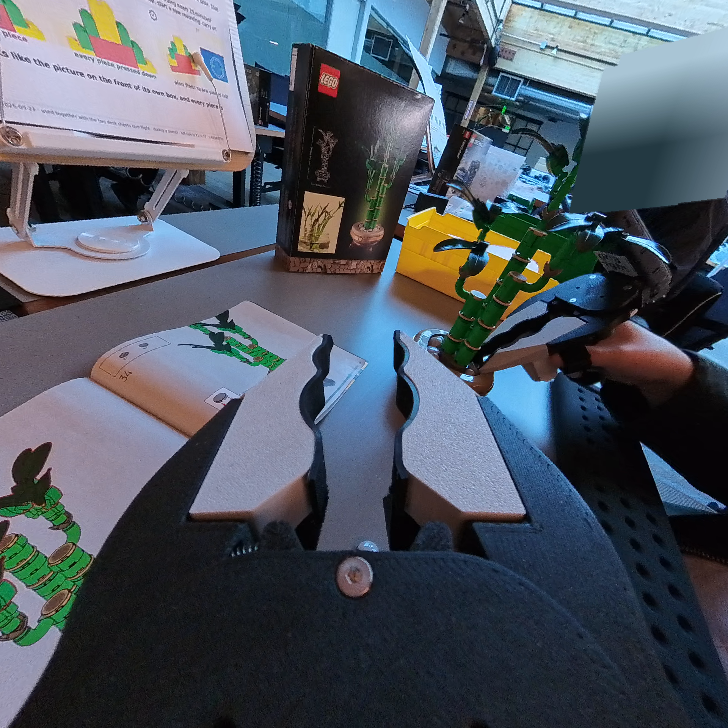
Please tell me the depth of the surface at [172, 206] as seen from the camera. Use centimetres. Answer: 223.5 centimetres
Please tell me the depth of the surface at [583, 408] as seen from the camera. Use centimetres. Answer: 38.8 centimetres
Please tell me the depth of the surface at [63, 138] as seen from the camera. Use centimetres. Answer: 24.1 centimetres
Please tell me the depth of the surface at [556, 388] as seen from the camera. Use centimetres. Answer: 42.5 centimetres
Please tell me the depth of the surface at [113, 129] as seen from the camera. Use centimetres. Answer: 27.5 centimetres
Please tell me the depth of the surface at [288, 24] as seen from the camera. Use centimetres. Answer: 419.9 centimetres
